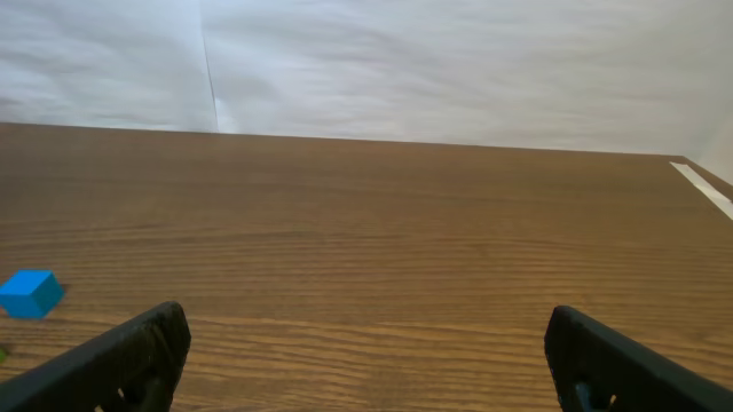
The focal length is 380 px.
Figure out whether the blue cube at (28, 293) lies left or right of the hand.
Going by the photo, left.
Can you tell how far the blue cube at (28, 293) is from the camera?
About 0.288m.
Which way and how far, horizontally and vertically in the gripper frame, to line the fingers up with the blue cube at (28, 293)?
It's 0.263m to the left and 0.120m down.
